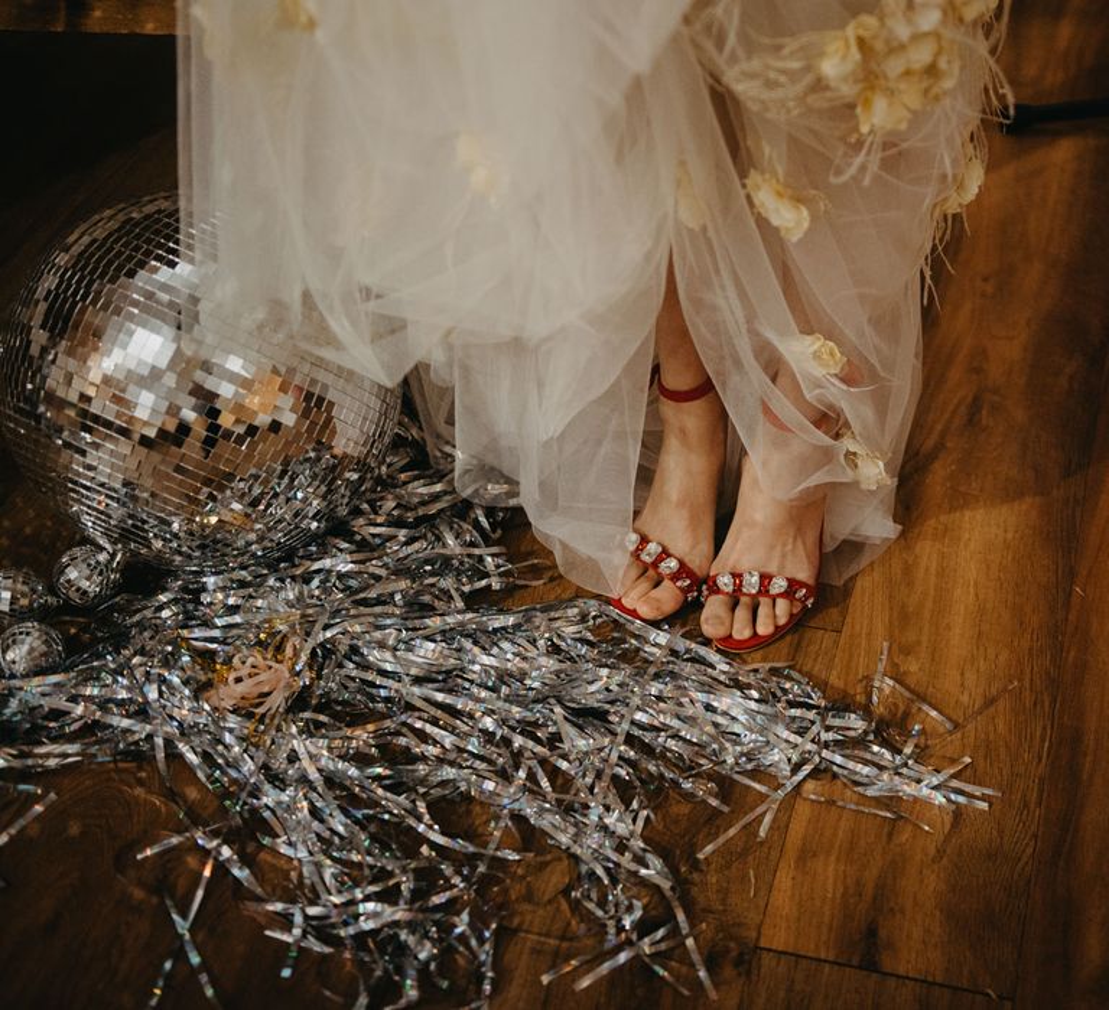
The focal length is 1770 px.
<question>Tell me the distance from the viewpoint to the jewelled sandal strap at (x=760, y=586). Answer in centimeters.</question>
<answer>Close to 136.5 cm.</answer>
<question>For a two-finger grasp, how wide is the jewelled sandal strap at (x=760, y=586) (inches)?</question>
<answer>Approximately 0.7 in.</answer>
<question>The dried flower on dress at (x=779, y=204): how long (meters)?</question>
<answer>Maybe 0.055 m.</answer>
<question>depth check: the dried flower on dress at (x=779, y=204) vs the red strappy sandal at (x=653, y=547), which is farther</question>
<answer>The red strappy sandal is farther.</answer>
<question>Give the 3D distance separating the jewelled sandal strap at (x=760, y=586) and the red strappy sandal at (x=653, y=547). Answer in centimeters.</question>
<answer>About 9.2 cm.</answer>
